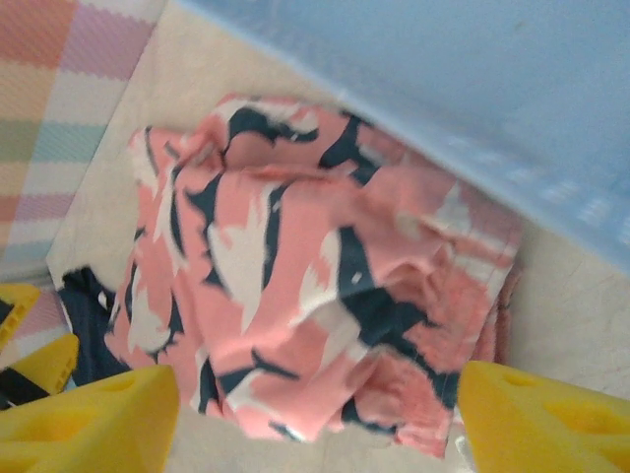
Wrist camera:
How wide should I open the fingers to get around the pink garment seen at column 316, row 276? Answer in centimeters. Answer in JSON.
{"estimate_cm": 23.0}

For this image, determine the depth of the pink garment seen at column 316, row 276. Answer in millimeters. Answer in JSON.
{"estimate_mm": 204}

